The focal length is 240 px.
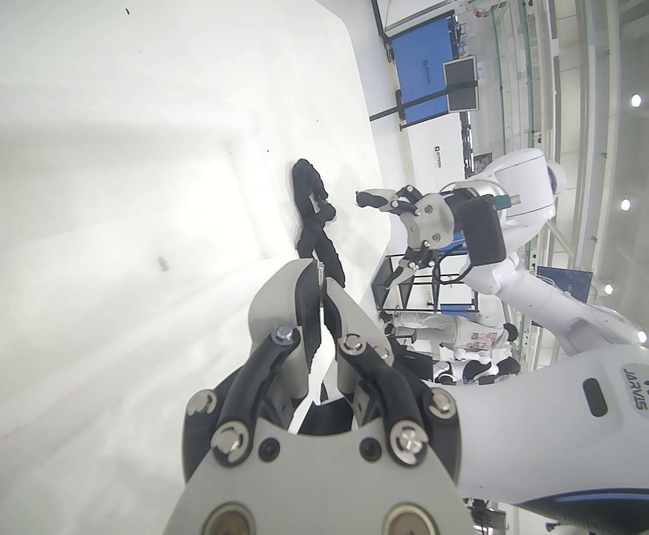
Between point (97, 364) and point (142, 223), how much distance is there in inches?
4.10

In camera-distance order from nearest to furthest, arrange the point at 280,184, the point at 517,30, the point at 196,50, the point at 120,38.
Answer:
the point at 120,38, the point at 196,50, the point at 280,184, the point at 517,30

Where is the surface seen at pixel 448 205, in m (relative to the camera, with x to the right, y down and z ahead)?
(0.169, -0.090, 0.308)

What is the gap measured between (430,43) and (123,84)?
5580 millimetres

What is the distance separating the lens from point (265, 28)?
1.057 ft

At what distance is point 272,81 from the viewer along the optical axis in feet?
1.09

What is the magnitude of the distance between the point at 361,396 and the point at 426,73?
5.54 m

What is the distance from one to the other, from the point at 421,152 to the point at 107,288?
5.05 meters

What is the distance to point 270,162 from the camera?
12.78 inches

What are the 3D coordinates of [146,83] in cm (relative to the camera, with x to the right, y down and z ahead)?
(-14.3, -16.1, 19.0)

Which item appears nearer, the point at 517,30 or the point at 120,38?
the point at 120,38

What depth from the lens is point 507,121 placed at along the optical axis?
4.30 m

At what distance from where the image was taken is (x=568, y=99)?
362.6 cm

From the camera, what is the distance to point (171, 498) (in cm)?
18.7

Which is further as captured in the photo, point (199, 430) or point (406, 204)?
point (406, 204)

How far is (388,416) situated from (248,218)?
247mm

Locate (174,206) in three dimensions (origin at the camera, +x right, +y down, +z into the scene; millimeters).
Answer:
(-121, -58, 201)

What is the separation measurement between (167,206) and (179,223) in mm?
16

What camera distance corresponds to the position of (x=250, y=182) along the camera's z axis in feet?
0.82

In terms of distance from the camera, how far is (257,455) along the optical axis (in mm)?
57

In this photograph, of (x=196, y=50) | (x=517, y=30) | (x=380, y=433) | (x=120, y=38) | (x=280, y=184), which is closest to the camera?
(x=380, y=433)

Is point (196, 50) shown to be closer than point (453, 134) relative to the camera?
Yes

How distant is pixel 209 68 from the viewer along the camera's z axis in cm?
24.3
